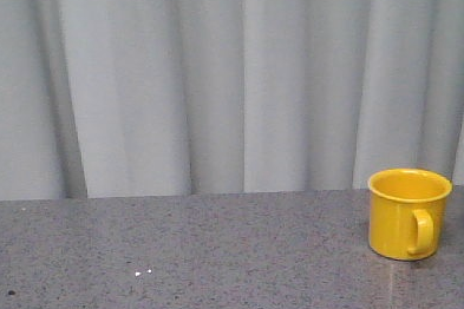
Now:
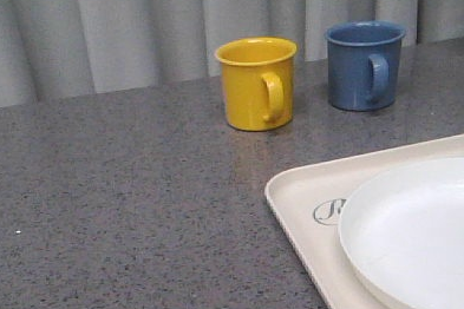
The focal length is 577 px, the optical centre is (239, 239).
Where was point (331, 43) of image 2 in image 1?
out of view
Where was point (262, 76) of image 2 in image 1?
[413, 212]
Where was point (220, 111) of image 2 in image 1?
[362, 230]
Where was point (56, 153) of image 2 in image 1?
[205, 253]
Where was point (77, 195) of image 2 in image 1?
[222, 303]
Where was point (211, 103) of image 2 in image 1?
[354, 219]
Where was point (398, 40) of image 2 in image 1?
out of view
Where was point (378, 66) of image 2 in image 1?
out of view
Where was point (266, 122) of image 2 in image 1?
[410, 254]
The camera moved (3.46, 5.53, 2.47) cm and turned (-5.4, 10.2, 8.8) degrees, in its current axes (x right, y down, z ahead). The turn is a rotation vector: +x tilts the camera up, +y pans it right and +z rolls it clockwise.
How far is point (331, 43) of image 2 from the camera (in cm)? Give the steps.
In image 1: out of view, so can't triangulate
Depth ~ 56.7 cm
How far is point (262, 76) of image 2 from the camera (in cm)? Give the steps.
In image 1: (413, 212)
Lens distortion: small
Without the rotation = (413, 212) rotated by (5.4, -10.2, -8.8) degrees = (297, 141)
Shift in y = 141 - 76 = 65 px
Pixels from centre = 141 - 239 = -98 px
Depth = (focal length * move down - pixels from centre * move ahead) / shift = (577 * 5.53 - (-98) * 2.47) / 65 = (3190.81 - (-242.06)) / 65 = 3432.87 / 65 = 52.8 cm
